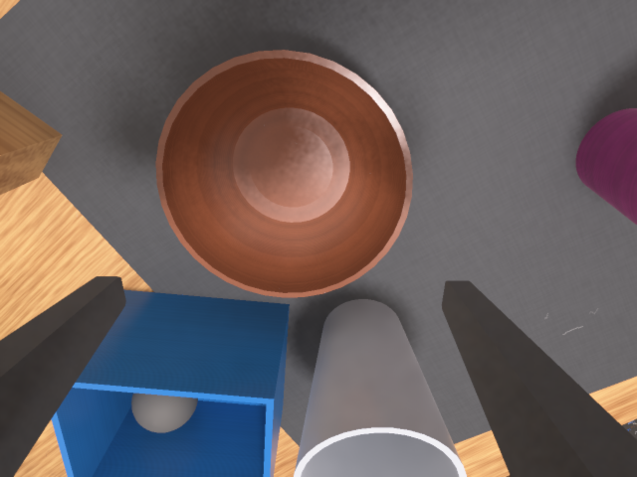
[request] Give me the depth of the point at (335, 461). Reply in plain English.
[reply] I'd estimate 22.0 cm.
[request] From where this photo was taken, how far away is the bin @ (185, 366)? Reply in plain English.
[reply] The depth is 21.3 cm.
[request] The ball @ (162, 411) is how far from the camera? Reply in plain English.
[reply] The depth is 25.7 cm.
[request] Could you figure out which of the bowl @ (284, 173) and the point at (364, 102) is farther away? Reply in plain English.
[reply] The bowl @ (284, 173) is the farther one.
